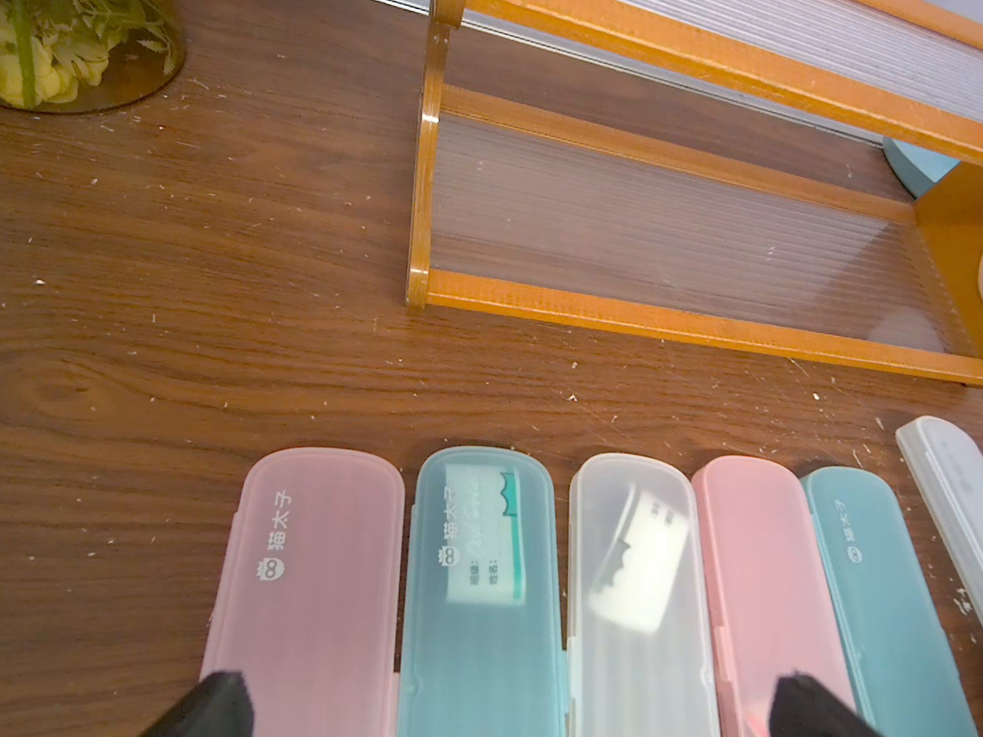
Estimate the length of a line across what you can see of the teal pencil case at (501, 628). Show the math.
Physical size ≈ 7.5 cm
Opposite edges: (404, 628), (560, 628)
Size in the image = 560 - 404 = 156 px
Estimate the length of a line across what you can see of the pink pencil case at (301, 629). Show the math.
Physical size ≈ 7.5 cm
Opposite edges: (210, 626), (395, 633)
Size in the image = sqrt((395 - 210)^2 + (633 - 626)^2) = 185 px
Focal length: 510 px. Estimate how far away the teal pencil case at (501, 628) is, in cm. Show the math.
Depth = focal length * physical size / size in the image = 510 * 7.5 / 156 = 24.5 cm
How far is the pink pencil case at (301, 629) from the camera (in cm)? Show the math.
Depth = focal length * physical size / size in the image = 510 * 7.5 / 185 = 20.7 cm
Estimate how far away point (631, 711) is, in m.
0.244
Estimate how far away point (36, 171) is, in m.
0.292
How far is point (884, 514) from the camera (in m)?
0.342
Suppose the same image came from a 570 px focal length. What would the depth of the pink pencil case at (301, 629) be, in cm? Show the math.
Depth = focal length * physical size / size in the image = 570 * 7.5 / 185 = 23.1 cm
